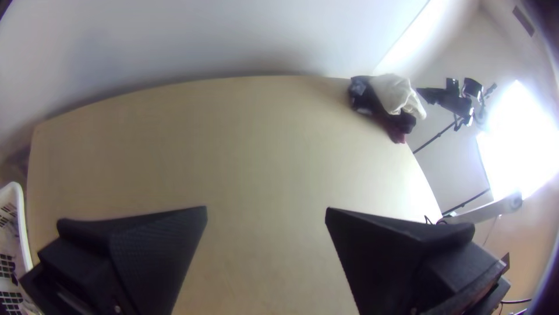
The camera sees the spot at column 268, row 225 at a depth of 35.1 cm.
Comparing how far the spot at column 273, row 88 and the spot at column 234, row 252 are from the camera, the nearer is the spot at column 234, row 252.
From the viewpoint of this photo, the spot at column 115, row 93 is 45.0 cm away.
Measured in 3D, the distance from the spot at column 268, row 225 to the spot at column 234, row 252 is 8.1 cm.
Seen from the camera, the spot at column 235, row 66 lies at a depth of 61.5 cm.
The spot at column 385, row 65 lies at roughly 98.9 cm from the camera.
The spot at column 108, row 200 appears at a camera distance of 26.5 cm.
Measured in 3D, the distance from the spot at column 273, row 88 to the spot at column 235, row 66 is 18.2 cm.
